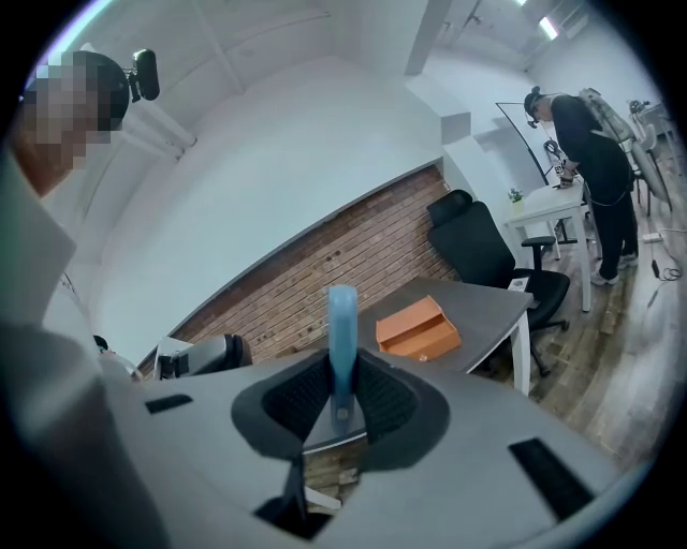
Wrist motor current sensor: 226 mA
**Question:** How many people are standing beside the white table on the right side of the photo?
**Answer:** One person is standing beside the white table.

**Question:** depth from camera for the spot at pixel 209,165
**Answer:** approximately 902 mm

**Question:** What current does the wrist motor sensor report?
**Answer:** The wrist motor sensor reports a current of 226 mA.

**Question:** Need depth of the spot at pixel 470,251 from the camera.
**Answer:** approximately 880 mm

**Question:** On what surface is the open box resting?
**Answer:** The open box is resting on a grey tabletop.

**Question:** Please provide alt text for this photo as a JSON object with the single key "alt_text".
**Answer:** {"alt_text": "A gripper holds a blue cylindrical object in a room with desks, an orange box and a brick-patterned wall."}

